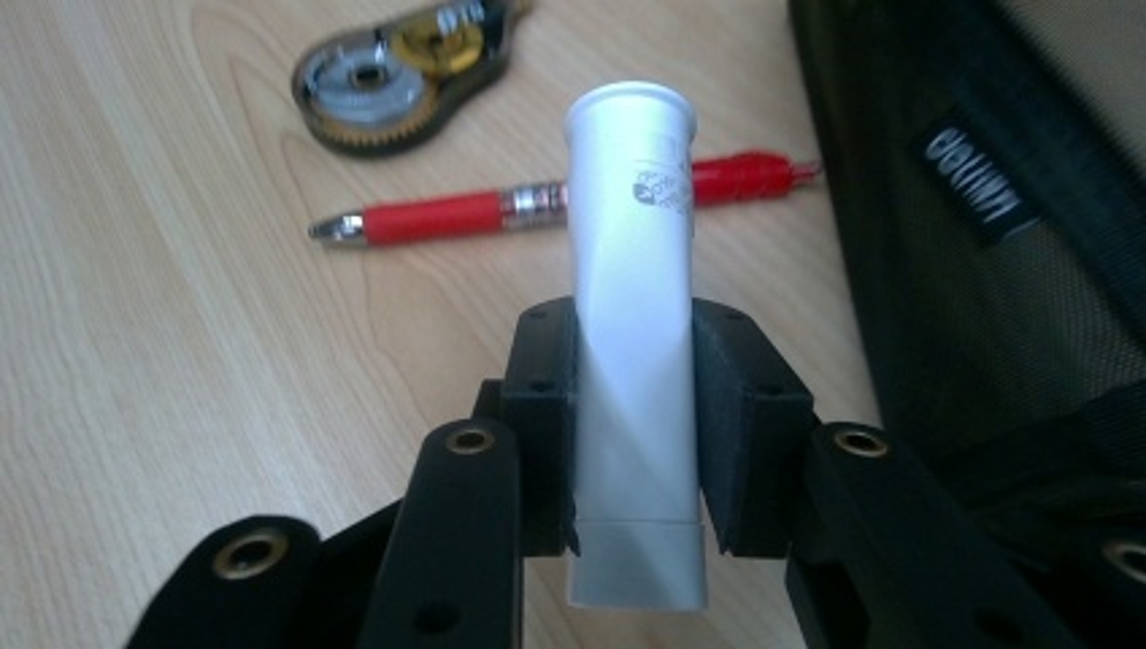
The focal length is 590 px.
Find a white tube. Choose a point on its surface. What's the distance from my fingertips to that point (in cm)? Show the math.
Where the fingertips would meet: at (618, 358), depth ≈ 11.2 cm
White tube: at (631, 271), depth ≈ 10.0 cm
Ahead = object depth - fingertip depth = 10.0 - 11.2 = -1.2 cm
Right of the fingertips ≈ 0.1 cm
Down from the fingertips ≈ -1.5 cm
Straight-line distance = √(ahead² + right² + down²) = √((-1.2)² + 0.1² + (-1.5)²) = 1.9 cm
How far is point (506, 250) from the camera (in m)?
0.169
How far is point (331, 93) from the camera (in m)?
0.181
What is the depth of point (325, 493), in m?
0.135
